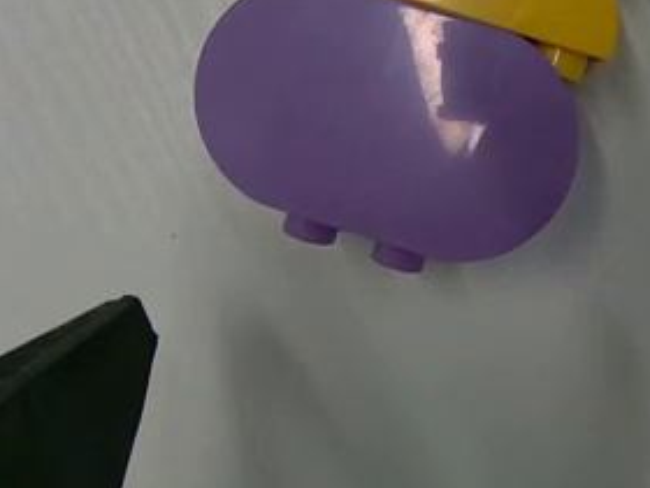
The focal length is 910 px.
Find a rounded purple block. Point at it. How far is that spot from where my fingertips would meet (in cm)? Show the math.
Where the fingertips would meet: at (406, 328), depth ≈ 14.9 cm
Rounded purple block: at (395, 122), depth ≈ 14.4 cm
Ahead = object depth - fingertip depth = 14.4 - 14.9 = -0.5 cm
Right of the fingertips ≈ -0.1 cm
Down from the fingertips ≈ -3.3 cm
Straight-line distance = sqrt(ahead^2 + right^2 + down^2) = sqrt((-0.5)^2 + (-0.1)^2 + (-3.3)^2) = 3.3 cm
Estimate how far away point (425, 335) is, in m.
0.179
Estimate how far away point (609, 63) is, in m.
0.170
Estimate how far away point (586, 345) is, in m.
0.177
